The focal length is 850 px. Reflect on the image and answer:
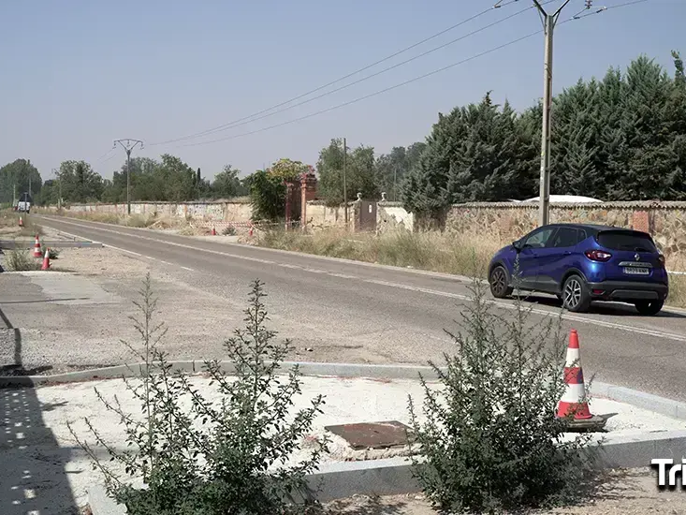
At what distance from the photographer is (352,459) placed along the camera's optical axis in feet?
19.4

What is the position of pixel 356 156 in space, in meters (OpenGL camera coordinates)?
(1.06, 8.14, -68.93)

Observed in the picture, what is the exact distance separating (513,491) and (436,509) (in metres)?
0.47

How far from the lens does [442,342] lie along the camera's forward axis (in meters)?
11.8

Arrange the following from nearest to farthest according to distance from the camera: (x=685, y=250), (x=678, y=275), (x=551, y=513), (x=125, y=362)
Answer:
(x=551, y=513), (x=125, y=362), (x=678, y=275), (x=685, y=250)

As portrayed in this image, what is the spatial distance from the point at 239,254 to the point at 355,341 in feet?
74.4

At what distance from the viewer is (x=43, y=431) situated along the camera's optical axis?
6.77m

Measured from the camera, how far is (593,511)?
498cm

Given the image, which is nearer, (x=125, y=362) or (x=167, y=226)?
(x=125, y=362)

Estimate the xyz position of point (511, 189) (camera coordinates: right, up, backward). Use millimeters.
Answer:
(8290, 3339, -41811)

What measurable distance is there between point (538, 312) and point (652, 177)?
26.7 meters

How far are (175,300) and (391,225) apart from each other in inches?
1066

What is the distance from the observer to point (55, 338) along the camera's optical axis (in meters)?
11.6

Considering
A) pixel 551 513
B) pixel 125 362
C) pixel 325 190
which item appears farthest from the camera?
pixel 325 190

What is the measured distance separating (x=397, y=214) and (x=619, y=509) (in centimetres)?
3870

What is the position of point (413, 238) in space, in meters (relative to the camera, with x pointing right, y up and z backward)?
(2.40, 0.66, -29.12)

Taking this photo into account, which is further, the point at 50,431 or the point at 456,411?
the point at 50,431

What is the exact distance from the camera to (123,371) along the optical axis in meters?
8.88

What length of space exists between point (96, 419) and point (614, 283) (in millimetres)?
10733

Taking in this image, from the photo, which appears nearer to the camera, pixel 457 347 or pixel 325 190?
pixel 457 347

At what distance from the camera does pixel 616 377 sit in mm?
9282

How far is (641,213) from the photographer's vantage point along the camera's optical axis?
89.3 ft

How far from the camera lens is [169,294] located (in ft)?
59.0
